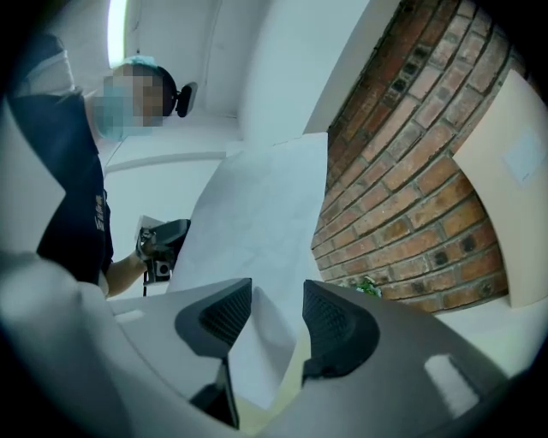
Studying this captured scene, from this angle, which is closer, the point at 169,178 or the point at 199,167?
the point at 169,178

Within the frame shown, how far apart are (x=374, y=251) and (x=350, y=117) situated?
18.11 inches

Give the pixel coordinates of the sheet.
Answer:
(258,222)

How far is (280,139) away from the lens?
51.6cm

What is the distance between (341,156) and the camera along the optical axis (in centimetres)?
42.8

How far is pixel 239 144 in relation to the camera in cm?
105.8

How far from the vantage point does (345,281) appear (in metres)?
0.464

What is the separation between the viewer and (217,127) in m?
1.201

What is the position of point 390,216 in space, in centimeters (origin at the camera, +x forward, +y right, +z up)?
(29.9, 32.1, 0.3)

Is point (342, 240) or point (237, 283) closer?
point (237, 283)

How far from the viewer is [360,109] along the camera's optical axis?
304 mm

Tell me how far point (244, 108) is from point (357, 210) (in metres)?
1.359

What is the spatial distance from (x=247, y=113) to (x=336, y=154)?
3.176ft

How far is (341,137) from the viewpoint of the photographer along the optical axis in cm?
40.7

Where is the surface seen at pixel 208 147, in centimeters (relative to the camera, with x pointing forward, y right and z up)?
(101.3, -62.0, 63.6)

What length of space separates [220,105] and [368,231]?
192.6 cm

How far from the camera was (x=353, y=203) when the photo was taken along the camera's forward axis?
0.416m

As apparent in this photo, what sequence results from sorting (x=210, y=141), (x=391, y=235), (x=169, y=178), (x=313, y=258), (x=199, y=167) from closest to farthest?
(x=391, y=235) < (x=313, y=258) < (x=169, y=178) < (x=199, y=167) < (x=210, y=141)
